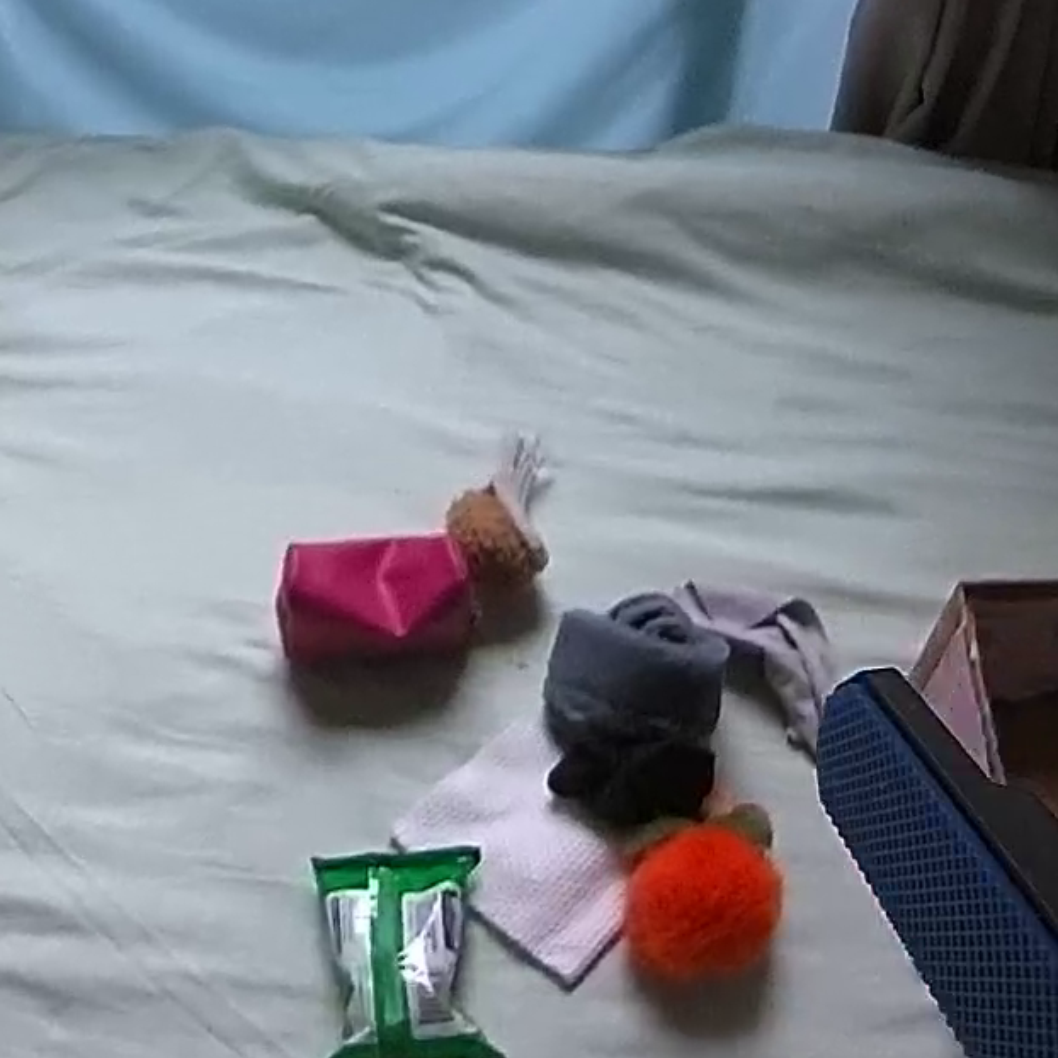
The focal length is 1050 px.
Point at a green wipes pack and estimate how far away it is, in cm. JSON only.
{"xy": [395, 910], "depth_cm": 41.7}
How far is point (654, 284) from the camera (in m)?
0.77
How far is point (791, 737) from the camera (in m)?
0.50
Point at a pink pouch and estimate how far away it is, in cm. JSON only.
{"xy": [347, 596], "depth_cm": 51.7}
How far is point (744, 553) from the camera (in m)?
0.59
